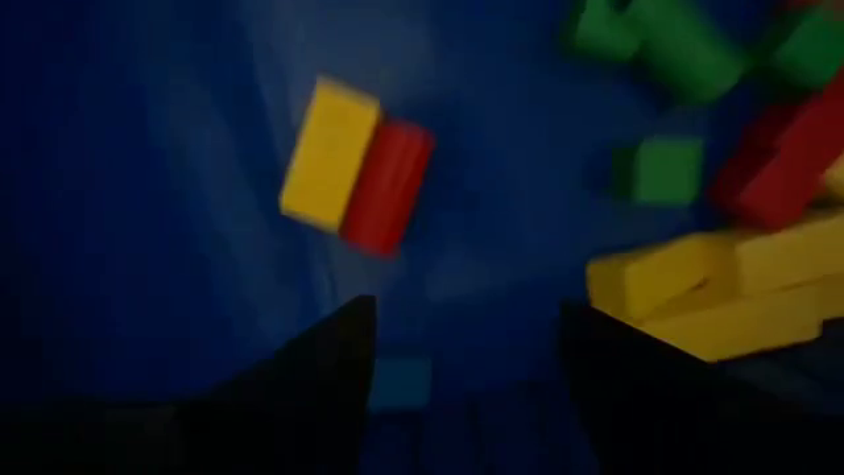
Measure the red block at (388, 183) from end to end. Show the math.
Physical span ≈ 6.0 cm
Opposite edges: (366, 249), (408, 124)
Apparent span = √((408 - 366)² + (249 - 124)²) = 132 px
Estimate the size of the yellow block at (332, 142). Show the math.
Physical span ≈ 6.1 cm
Opposite edges: (304, 221), (351, 90)
Apparent span = √((351 - 304)² + (221 - 90)²) = 139 px
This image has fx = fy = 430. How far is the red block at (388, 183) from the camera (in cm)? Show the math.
Depth = focal length · physical span / apparent span = 430 · 6.0 / 132 = 19.5 cm
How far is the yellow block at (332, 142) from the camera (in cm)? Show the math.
Depth = focal length · physical span / apparent span = 430 · 6.1 / 139 = 18.9 cm
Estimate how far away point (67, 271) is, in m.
0.219
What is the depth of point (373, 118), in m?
0.187
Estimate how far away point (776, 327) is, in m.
0.206
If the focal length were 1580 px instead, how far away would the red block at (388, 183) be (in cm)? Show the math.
Depth = focal length · physical span / apparent span = 1580 · 6.0 / 132 = 71.8 cm
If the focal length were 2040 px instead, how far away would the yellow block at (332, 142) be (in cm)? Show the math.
Depth = focal length · physical span / apparent span = 2040 · 6.1 / 139 = 89.5 cm
